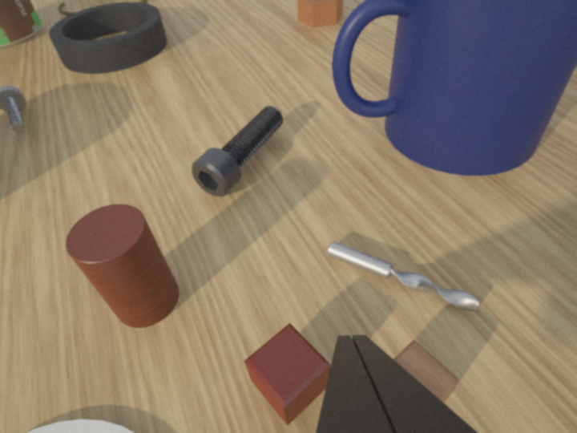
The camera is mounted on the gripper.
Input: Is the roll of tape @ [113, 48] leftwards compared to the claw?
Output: yes
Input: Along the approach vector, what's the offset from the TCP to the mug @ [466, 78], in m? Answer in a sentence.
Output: The axial distance from the jaws to the mug @ [466, 78] is 0.072 metres.
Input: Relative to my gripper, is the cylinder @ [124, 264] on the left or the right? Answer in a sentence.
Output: In this image, the cylinder @ [124, 264] sits on the gripper's left.
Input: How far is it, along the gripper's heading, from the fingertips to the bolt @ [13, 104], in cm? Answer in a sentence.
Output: The fingertips would draw level with the bolt @ [13, 104] after a forward move of 17.8 centimetres.
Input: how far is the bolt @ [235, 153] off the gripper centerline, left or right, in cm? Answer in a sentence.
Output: Lining my fingers up with the bolt @ [235, 153] takes a sideways move of 5.0 centimetres left.
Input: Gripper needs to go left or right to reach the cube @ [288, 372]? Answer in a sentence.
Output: Measured against the claw, the cube @ [288, 372] lies left.
